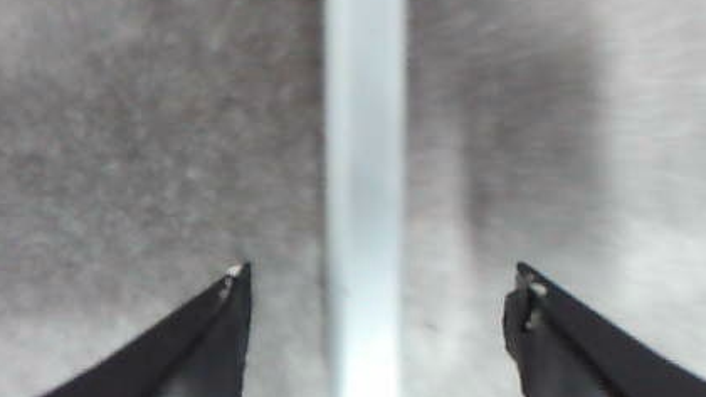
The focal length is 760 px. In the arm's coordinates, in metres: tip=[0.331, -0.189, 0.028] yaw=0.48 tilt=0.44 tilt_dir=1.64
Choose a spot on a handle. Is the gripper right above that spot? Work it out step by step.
Handle: pixel (365, 155)
Where the gripper would land: (379, 289)
Gap right in the image ~ -0.003 m
Gap up in the image ~ 0.024 m
Image right, in the arm's axes = (cos(yaw), sin(yaw)) = (cos(0.48), sin(0.48)) = (0.887, 0.462)
Image up, in the arm's axes = (-sin(yaw), cos(yaw)) = (-0.462, 0.887)
Move = gap right * image right + gap up * image up = -0.003 * (0.887, 0.462) + 0.024 * (-0.462, 0.887) = (-0.014, 0.020) m
Goal = tip + move = (0.331, -0.189) + (-0.014, 0.020) = (0.317, -0.169) m
Distance to move = sqrt((-0.014)**2 + 0.020**2) = 0.024 m
Lined up (within 0.02 m)? 0.024 >= 0.02, so no
